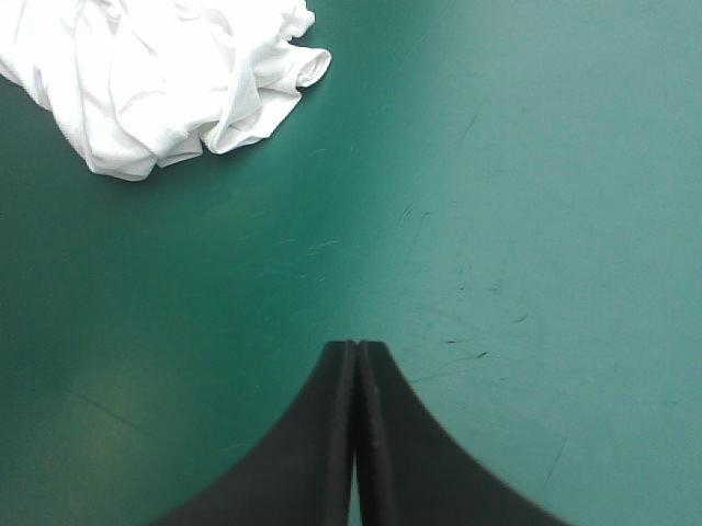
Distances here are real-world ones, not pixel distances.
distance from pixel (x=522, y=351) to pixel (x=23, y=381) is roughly 12.3 in
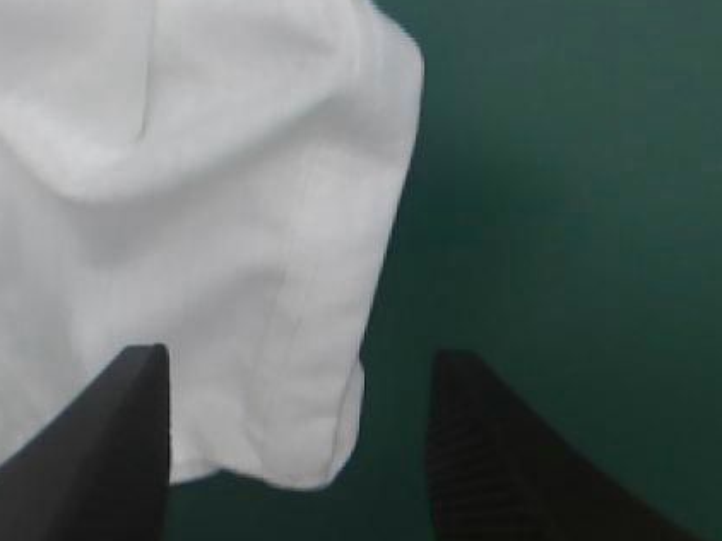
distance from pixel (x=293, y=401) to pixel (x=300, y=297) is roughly 1.0 in
